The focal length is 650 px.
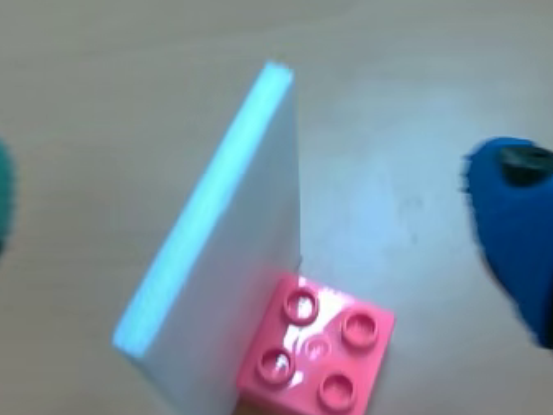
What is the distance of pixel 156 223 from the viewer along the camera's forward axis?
0.206 meters

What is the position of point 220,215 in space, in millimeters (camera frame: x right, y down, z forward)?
(-9, 1, 100)

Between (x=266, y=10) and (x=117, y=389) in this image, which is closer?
(x=117, y=389)

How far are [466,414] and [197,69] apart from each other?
0.145m

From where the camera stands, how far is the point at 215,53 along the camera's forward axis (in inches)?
9.31

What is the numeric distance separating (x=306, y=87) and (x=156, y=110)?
0.054 metres

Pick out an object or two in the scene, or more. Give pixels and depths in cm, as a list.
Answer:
- white leaf card (215, 246): 10.3 cm
- pink-red brick (319, 353): 16.4 cm

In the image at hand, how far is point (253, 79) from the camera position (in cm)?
23.1

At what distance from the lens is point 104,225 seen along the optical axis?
0.208m

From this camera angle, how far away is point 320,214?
0.673 feet

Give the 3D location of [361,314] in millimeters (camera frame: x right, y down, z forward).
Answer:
(22, 27, 167)

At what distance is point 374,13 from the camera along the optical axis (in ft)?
0.799

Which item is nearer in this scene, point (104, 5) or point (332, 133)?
point (332, 133)

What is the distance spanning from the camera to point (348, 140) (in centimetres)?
21.8

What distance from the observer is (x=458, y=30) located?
0.238 metres

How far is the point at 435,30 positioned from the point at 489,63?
0.080 feet

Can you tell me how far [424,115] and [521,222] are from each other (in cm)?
12.5

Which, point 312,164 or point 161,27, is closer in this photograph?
point 312,164
